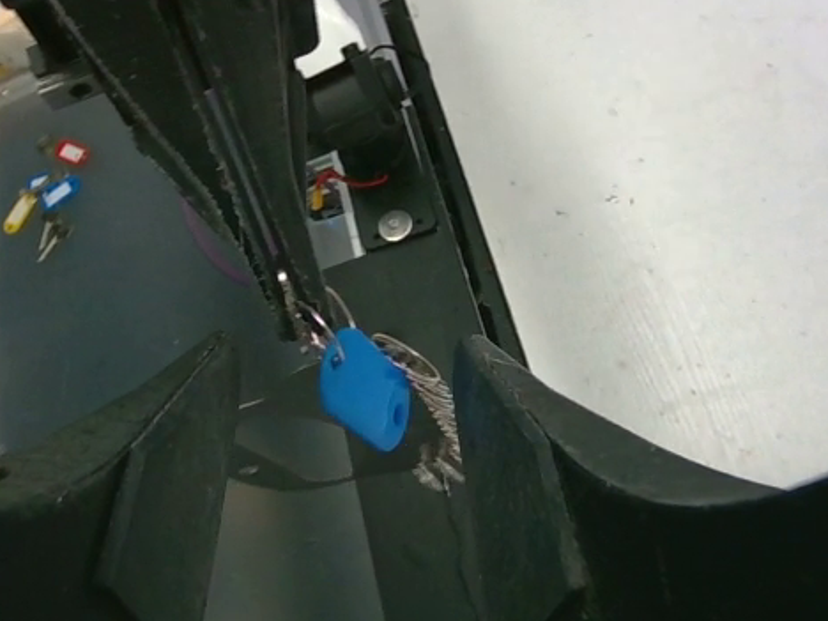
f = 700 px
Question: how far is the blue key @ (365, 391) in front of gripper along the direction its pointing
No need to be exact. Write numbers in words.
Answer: Nine millimetres.

